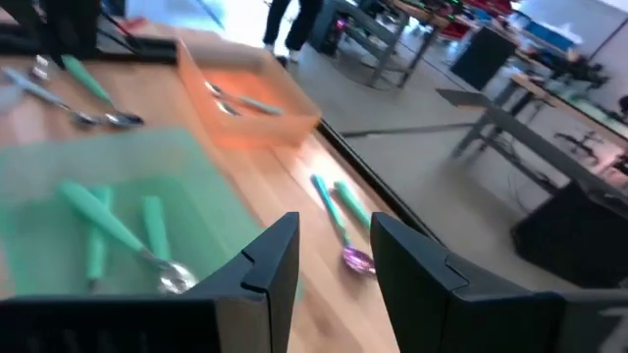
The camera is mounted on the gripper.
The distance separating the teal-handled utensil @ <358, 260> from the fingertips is 0.318 metres.
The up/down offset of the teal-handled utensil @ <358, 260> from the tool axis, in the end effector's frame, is 0.189 metres down.
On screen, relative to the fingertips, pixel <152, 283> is lower.
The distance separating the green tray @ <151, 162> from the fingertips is 0.372 metres.
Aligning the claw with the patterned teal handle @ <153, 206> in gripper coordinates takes 0.189 metres to the left and 0.101 metres down.
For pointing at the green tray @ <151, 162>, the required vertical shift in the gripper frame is down.
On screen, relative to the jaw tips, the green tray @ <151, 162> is higher.
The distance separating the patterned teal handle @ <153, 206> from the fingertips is 0.311 metres.
